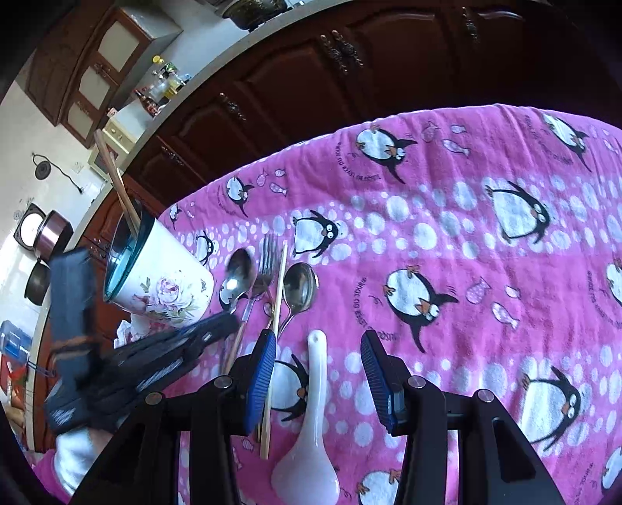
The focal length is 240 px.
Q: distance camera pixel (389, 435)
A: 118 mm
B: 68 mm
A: A
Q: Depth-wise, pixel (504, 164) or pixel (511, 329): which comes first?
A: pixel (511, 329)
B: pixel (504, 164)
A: A
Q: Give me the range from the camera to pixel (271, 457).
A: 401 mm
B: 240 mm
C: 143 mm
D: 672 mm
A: C
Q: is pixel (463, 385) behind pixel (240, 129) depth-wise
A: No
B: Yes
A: A
